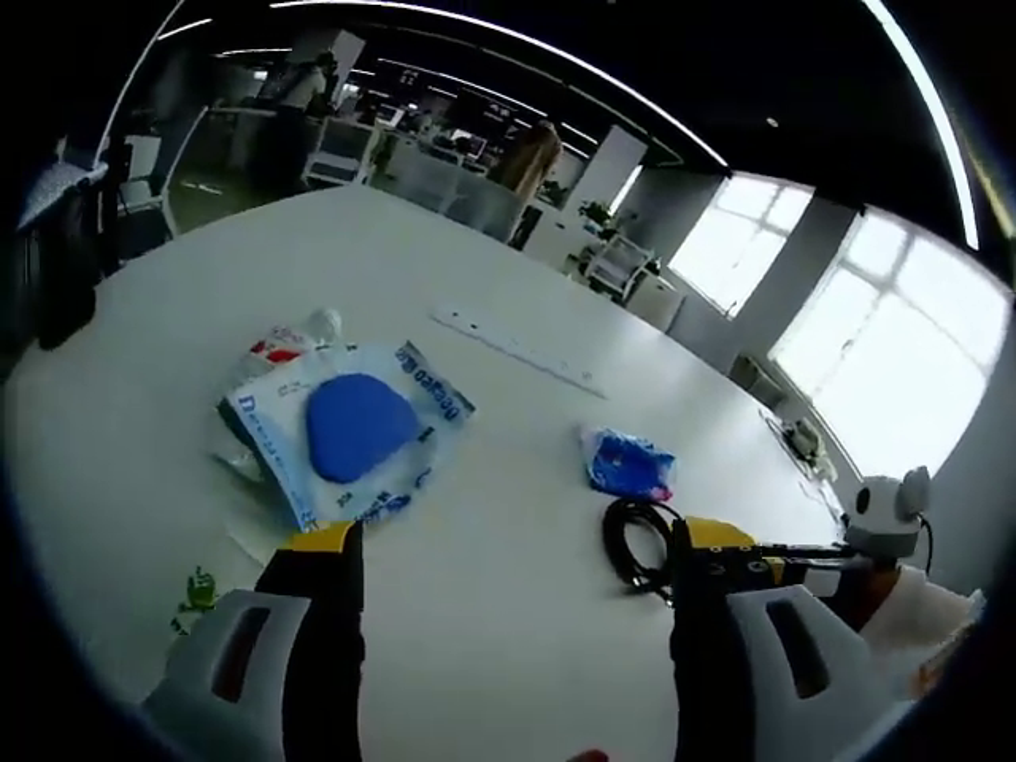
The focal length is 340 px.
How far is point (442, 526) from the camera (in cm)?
23.2
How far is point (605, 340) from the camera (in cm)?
72.7
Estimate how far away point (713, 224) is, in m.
3.43
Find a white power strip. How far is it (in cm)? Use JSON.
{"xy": [467, 324], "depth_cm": 48.0}
